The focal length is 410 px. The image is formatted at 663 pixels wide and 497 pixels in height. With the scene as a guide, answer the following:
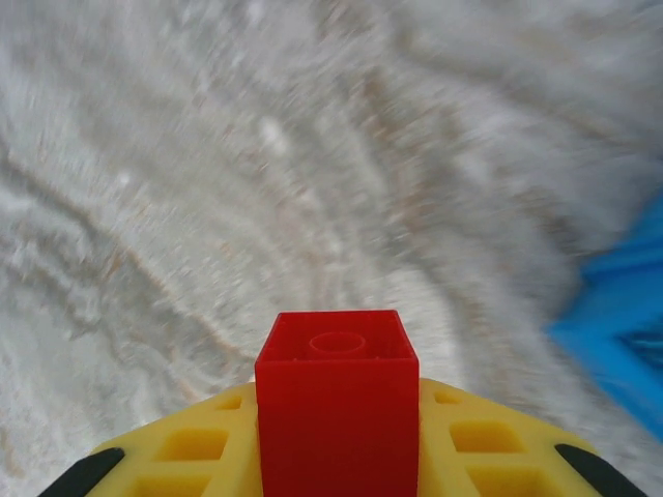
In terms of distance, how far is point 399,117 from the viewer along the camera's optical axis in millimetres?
315

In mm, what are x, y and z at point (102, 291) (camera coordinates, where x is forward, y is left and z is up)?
(279, 161, -30)

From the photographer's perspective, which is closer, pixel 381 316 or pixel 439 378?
pixel 381 316

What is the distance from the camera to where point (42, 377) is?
267 mm

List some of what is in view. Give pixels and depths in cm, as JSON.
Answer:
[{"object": "red brick", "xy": [337, 398], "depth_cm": 7.1}]

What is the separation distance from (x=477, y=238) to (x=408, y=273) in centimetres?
5.9

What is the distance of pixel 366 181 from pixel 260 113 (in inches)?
3.81

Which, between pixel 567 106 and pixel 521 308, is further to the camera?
pixel 567 106

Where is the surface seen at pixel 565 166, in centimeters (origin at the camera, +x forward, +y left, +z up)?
(31.5, -18.2, 6.5)

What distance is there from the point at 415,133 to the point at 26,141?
292 millimetres

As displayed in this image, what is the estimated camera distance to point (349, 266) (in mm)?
292

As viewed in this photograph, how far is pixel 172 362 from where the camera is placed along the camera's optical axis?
0.897ft

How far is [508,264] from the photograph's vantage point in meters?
0.298

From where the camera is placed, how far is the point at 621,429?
0.280m

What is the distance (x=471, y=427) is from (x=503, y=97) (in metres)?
0.316

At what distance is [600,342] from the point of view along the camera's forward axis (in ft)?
0.762

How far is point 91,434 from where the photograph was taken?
26.3 centimetres

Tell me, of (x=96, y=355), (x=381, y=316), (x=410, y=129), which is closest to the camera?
(x=381, y=316)
